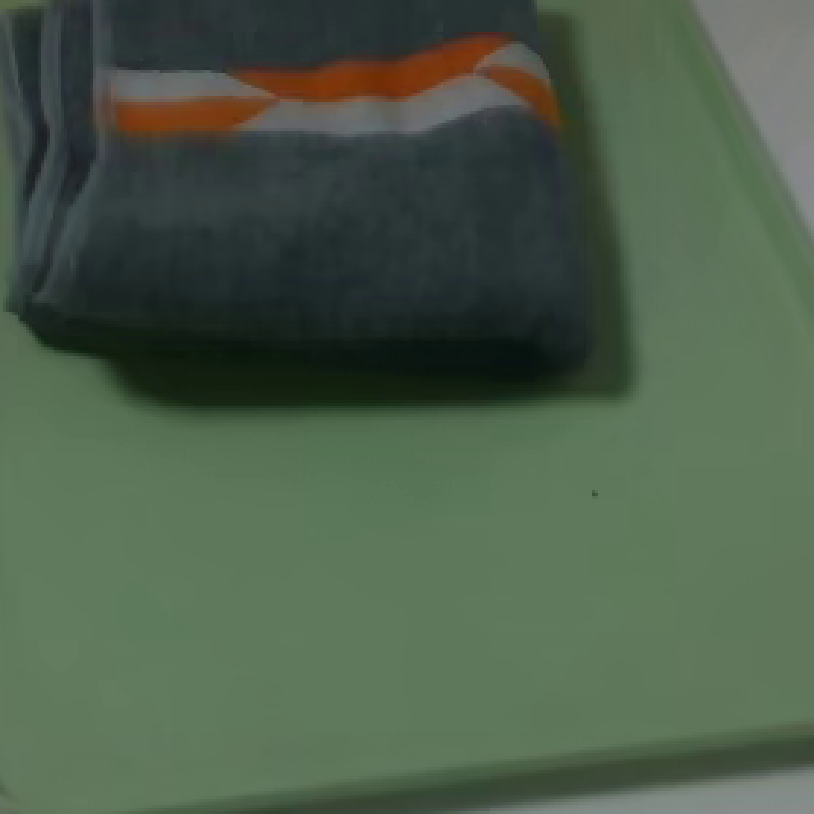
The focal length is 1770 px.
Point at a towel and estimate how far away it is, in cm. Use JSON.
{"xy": [299, 118], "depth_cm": 48.9}
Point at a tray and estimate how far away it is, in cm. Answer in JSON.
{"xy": [240, 587], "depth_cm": 44.8}
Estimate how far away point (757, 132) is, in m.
0.555
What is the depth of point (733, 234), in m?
0.531
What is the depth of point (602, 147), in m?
0.553
